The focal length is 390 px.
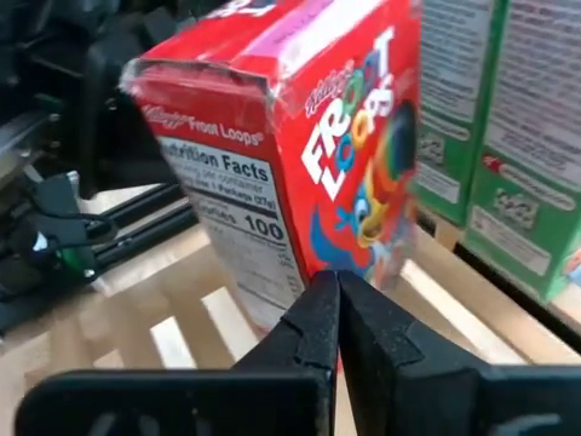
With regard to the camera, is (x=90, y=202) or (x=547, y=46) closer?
(x=547, y=46)

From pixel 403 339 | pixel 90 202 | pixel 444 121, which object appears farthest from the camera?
pixel 90 202

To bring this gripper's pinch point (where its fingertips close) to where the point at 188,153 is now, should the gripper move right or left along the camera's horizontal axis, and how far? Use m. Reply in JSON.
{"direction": "left", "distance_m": 0.037}

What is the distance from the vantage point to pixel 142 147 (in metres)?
0.151

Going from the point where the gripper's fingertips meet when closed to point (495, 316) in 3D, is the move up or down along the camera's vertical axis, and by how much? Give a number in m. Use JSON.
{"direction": "down", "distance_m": 0.022}

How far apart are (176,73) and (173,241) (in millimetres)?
391

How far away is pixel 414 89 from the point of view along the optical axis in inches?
4.45

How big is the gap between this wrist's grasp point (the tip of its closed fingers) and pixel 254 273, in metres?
0.025

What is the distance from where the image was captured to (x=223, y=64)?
0.240ft

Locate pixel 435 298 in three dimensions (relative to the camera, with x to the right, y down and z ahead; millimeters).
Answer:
(63, 35, 169)

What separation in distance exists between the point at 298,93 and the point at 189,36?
3.1 cm

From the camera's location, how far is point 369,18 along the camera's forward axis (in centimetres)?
8.6

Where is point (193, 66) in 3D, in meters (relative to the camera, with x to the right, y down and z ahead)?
(-0.019, -0.030, 0.077)

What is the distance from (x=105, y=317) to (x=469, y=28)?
19.4cm

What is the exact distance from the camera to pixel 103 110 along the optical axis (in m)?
0.129

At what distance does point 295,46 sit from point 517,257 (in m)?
0.129

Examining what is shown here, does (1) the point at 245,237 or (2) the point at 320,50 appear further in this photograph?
(1) the point at 245,237

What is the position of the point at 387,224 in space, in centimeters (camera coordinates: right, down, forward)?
(3.3, 0.2, 13.3)

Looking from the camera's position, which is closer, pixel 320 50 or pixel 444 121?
pixel 320 50

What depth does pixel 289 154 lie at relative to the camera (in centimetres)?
7.9

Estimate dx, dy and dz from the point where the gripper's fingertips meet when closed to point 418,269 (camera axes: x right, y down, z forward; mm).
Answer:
(45, 5, 71)

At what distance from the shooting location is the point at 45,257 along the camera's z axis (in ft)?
1.316

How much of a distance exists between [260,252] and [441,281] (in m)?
0.106

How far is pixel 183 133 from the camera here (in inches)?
3.35

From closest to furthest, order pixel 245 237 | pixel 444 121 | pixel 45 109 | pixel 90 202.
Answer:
pixel 245 237 → pixel 45 109 → pixel 444 121 → pixel 90 202

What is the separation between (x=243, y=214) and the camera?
9.5 cm

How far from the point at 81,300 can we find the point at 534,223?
16.32 inches
